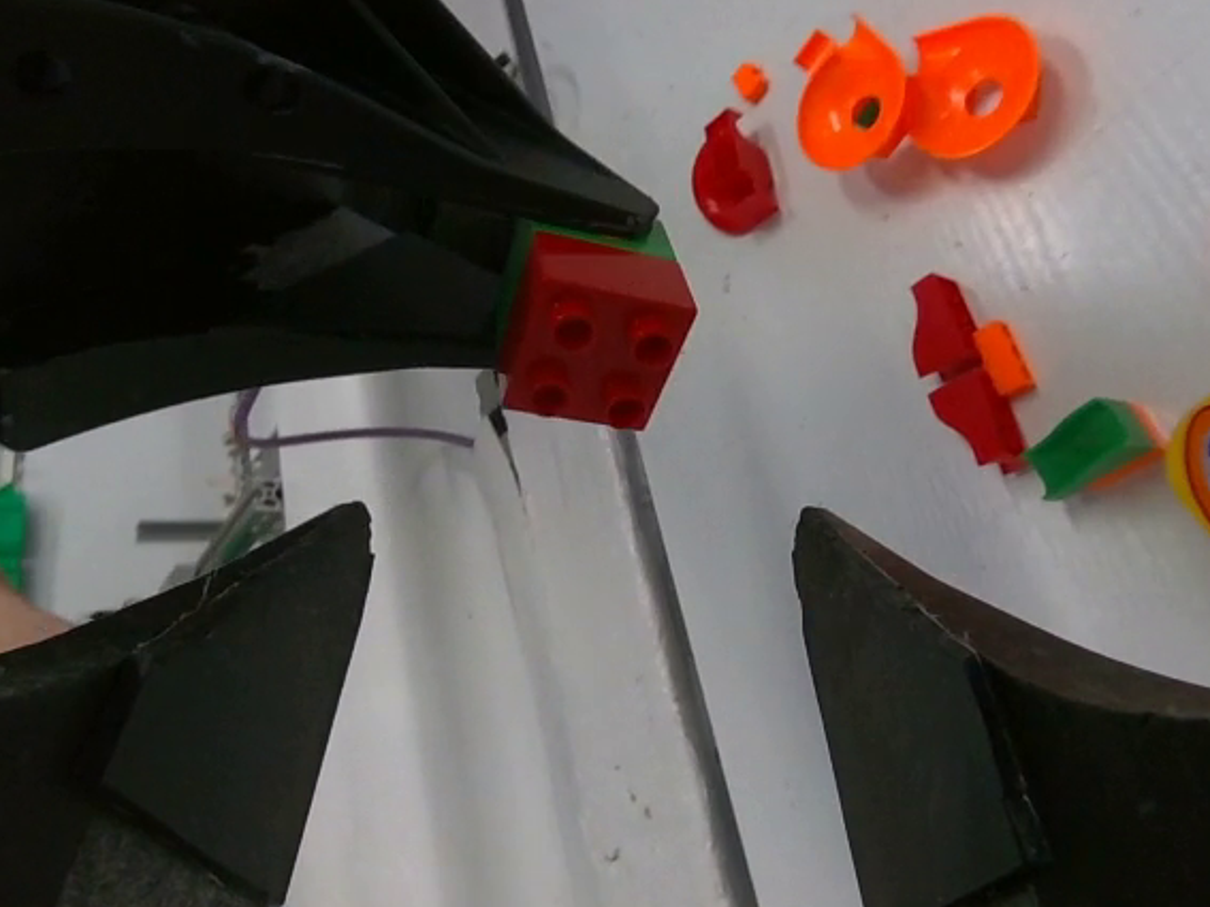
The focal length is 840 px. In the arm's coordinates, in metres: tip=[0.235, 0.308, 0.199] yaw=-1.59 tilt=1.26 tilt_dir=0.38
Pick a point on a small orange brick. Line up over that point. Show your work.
Small orange brick: pixel (993, 338)
Where the gripper would land: (1051, 548)
Gap right in the picture ≈ -0.008 m
Gap up in the picture ≈ 0.069 m
Picture right, in the arm's axes = (cos(yaw), sin(yaw)) = (cos(-1.59), sin(-1.59)) = (-0.019, -1.000)
Picture up, in the arm's axes = (-sin(yaw), cos(yaw)) = (1.000, -0.019)
Move = gap right · picture right + gap up · picture up = -0.008 · (-0.019, -1.000) + 0.069 · (1.000, -0.019) = (0.069, 0.007) m
New position = tip + move = (0.235, 0.308) + (0.069, 0.007) = (0.304, 0.315) m
Length of the move = √(0.069² + 0.007²) = 0.069 m
Lined up before the move (within 0.02 m)? 0.069 ≥ 0.02, so no
